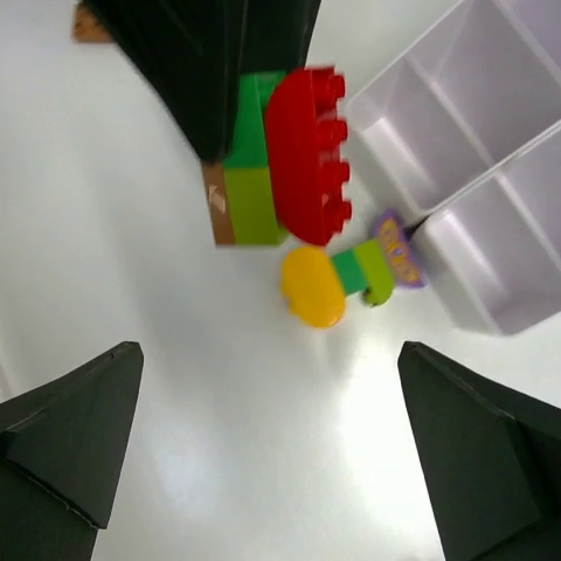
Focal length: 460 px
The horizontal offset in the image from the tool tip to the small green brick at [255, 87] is 0.2 inches left.
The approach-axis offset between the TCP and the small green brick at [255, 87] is 3.0 inches.
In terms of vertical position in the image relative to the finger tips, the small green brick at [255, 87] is further up.
